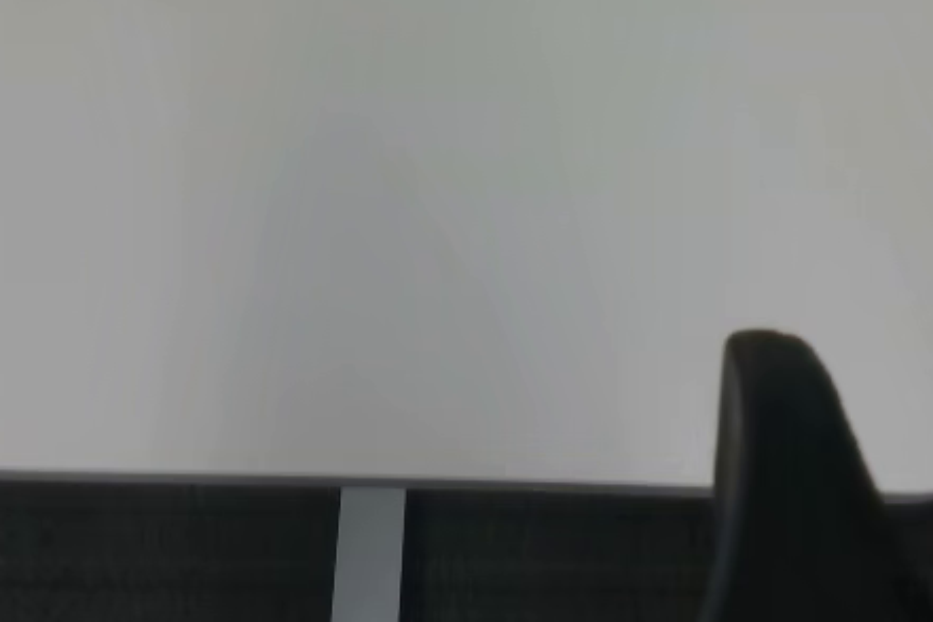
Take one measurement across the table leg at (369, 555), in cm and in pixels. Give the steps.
True span ≈ 5.8 cm
Edge pixels: (338, 553), (401, 557)
Apparent span = √((401 - 338)² + (557 - 553)²) = 63 px
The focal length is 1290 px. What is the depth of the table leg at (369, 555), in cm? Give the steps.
Distance = focal length × true span / apparent span = 1290 × 5.8 / 63 = 118.8 cm
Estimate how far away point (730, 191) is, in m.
0.52
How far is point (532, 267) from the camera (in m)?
0.50
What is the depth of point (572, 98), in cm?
53.6
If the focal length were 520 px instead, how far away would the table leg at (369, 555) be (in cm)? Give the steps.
Distance = focal length × true span / apparent span = 520 × 5.8 / 63 = 47.9 cm
